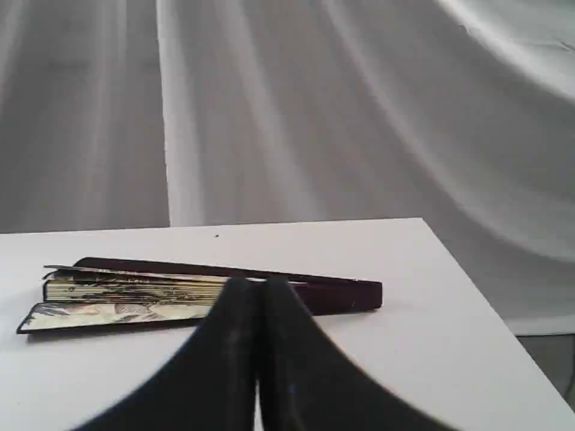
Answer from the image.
* **distance from camera to the spot at pixel (360, 71):** 136 cm.
* **the spot at pixel (174, 124) observed depth:** 136 cm.
* **the spot at pixel (176, 35) camera depth:** 130 cm.
* **depth reading for the spot at pixel (132, 197):** 144 cm.
